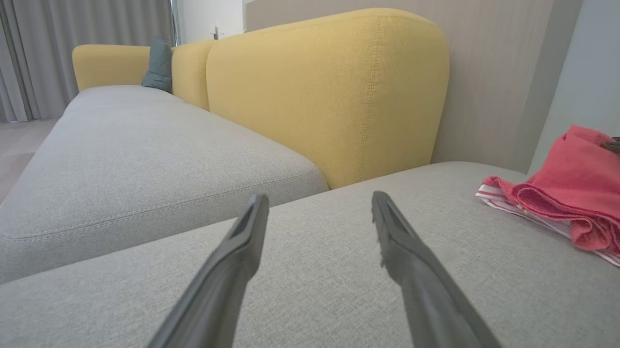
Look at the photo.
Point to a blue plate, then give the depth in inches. I can't see the blue plate here.
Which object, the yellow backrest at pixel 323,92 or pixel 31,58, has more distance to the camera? pixel 31,58
